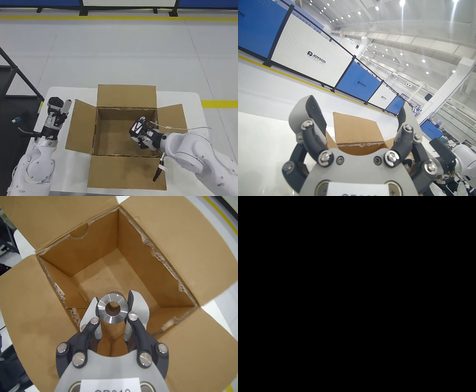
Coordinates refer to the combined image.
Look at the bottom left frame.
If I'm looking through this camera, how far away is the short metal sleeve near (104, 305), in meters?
0.117
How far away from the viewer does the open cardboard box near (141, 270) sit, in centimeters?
30.8
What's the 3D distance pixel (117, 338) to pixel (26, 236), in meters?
0.378
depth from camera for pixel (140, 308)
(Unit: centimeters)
10.5
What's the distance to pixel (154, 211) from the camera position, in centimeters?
20.5
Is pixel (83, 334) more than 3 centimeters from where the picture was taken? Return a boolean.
True
